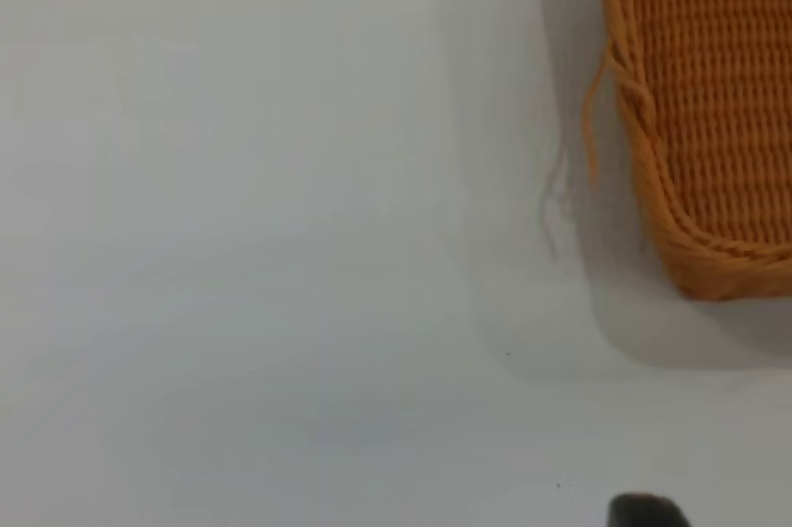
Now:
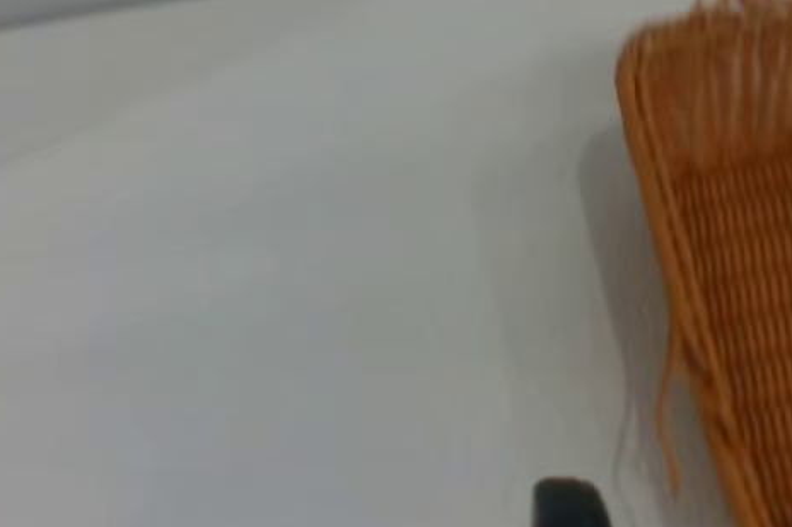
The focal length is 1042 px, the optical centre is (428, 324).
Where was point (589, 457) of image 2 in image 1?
[518, 198]
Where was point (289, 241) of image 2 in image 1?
out of view
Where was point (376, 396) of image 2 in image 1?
[323, 124]
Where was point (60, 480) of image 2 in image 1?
[9, 161]
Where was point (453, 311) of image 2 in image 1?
[404, 62]
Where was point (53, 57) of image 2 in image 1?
out of view
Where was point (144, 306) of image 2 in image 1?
[107, 26]
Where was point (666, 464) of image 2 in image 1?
[590, 204]
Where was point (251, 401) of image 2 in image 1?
[202, 116]
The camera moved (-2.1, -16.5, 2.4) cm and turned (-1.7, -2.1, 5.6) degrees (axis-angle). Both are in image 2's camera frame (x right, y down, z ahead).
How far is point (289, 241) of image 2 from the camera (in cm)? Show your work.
Match in image 1: out of view, so can't triangulate
Depth ≈ 61.1 cm
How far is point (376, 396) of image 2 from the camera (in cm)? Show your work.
Match in image 1: (323, 124)
Lens distortion: small
Corrected for the turn = (323, 124) rotated by (1.7, 2.1, -5.6) degrees = (340, 102)
Disparity in y = 102 - 396 = -294 px
Pixels from centre = 102 - 324 = -222 px
Depth = (focal length * move down - pixels from centre * move ahead) / disparity = (1042 * (-16.5) - (-222) * 2.4) / (-294) = (-17193 - (-532.8)) / (-294) = -16660.2 / (-294) = 56.7 cm
